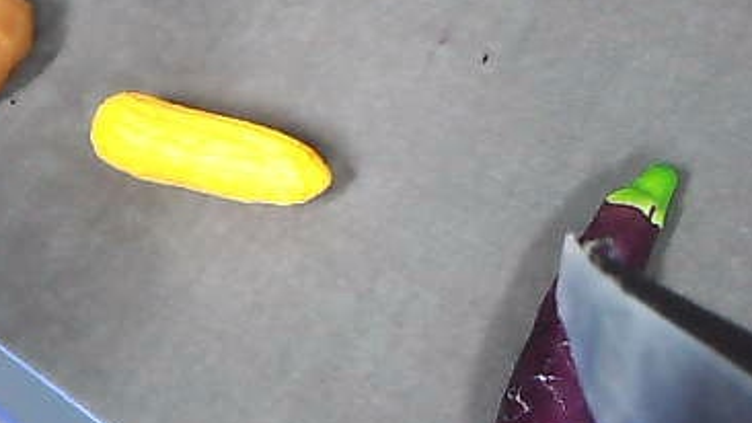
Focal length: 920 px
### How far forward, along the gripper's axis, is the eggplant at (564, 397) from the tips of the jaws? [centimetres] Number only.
19.9

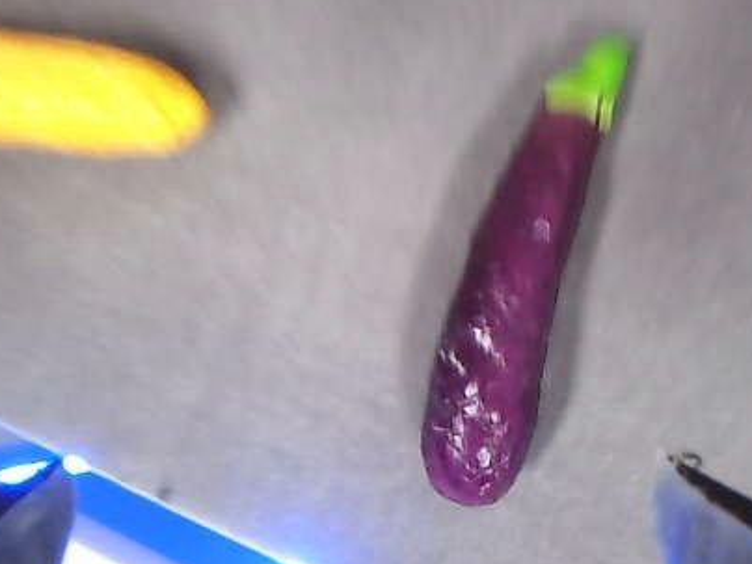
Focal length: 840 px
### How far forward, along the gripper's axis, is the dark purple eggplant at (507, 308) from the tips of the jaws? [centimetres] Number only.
16.6

